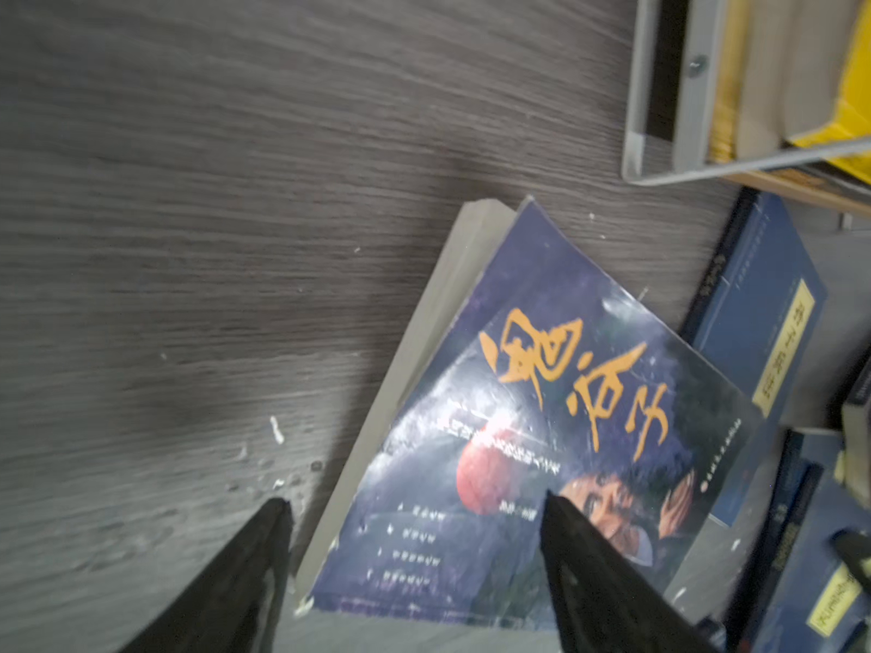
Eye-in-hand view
How far is the book located at (562, 398) from me, looking through this camera? A rough figure will do.
6 inches
Is the yellow label located at (787, 341) inside 20 inches of the manipulator's finger tips? True or false?
True
Left or right of the claw is the book located at (562, 398)?
Right
